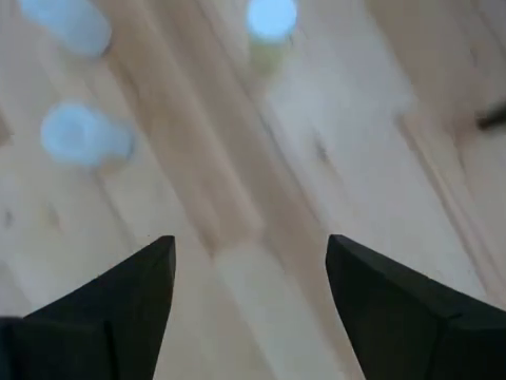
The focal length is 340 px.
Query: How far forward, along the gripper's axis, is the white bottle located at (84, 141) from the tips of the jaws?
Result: That'd be 0.088 m.
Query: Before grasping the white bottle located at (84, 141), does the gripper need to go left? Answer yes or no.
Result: yes
